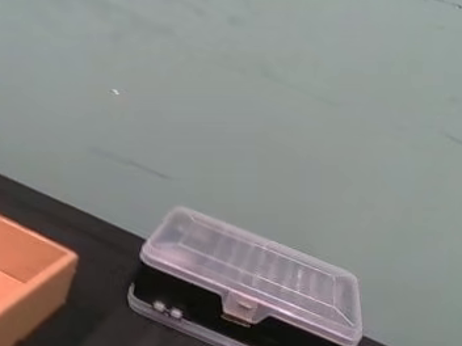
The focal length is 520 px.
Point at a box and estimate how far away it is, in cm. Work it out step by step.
Location: (227, 286)
Opposite edges: (142, 251), (359, 341)
Size in the image = sqrt((359 - 142)^2 + (341 - 251)^2) = 235 px
Real size: about 15.3 cm
Depth = focal length * real size / size in the image = 520 * 15.3 / 235 = 33.9 cm
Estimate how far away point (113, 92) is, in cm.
72.4
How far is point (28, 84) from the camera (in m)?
0.768
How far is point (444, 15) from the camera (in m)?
0.554
